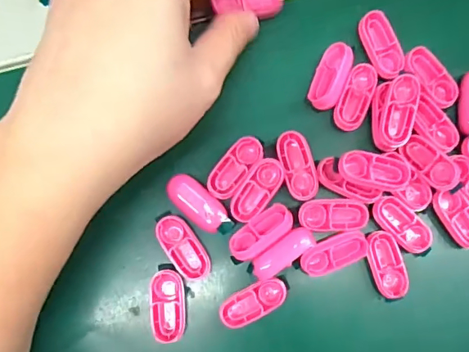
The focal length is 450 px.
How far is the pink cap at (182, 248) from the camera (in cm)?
22.1
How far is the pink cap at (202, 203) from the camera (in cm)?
22.0
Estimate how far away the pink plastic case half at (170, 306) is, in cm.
21.8
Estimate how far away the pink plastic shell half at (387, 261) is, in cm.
22.8
